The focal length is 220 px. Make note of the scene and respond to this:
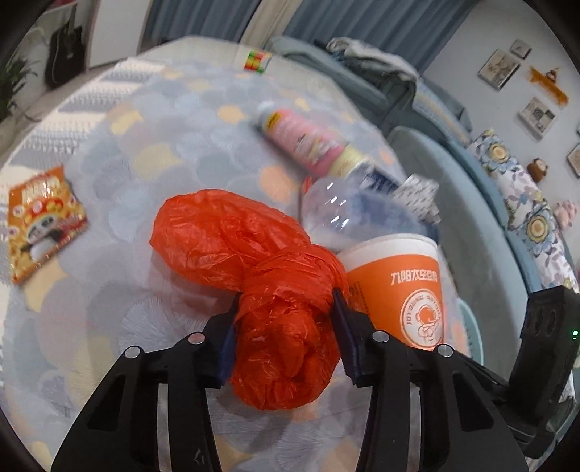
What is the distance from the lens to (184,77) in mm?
296

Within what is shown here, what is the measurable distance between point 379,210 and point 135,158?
0.23 m

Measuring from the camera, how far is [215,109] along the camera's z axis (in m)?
0.27

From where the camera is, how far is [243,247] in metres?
0.12

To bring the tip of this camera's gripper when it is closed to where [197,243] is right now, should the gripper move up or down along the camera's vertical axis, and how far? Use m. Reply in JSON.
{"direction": "up", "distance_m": 0.033}

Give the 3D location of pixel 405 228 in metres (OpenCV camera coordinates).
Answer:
(0.106, -0.011, 0.186)

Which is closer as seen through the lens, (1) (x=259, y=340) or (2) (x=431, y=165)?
(1) (x=259, y=340)

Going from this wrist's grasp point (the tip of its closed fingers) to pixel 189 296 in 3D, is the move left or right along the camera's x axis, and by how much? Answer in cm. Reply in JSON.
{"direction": "left", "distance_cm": 6.7}

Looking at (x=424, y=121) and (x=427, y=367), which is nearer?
(x=427, y=367)

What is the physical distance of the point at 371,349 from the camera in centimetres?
7.3

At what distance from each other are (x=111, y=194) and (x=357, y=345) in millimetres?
204

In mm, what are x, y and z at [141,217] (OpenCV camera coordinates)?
(-116, -18, 146)

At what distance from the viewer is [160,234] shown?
11.8cm

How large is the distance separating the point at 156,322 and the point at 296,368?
3.60 inches

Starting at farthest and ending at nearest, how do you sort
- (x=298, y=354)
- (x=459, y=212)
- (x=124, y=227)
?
(x=459, y=212) → (x=124, y=227) → (x=298, y=354)

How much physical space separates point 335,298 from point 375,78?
155.3cm

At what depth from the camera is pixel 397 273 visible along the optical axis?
15.0cm

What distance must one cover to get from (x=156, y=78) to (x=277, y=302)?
42.7cm

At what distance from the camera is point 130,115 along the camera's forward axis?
19.6cm

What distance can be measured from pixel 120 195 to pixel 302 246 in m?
0.16

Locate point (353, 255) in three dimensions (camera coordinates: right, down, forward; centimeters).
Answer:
(4.9, 1.1, 16.8)

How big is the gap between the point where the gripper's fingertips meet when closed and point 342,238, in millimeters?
67

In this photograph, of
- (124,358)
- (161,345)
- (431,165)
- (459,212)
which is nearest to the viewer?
(124,358)

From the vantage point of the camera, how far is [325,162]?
21.2 centimetres

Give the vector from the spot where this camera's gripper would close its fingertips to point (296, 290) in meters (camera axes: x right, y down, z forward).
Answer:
(0.003, -0.012, -0.031)

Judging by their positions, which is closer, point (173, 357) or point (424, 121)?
point (173, 357)

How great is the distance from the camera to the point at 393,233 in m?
0.18
